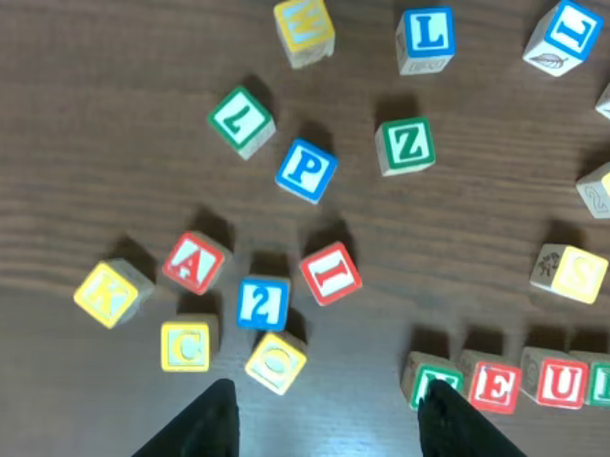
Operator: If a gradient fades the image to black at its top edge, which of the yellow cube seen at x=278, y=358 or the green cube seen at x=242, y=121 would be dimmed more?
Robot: the green cube
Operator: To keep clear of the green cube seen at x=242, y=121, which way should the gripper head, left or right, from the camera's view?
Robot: right
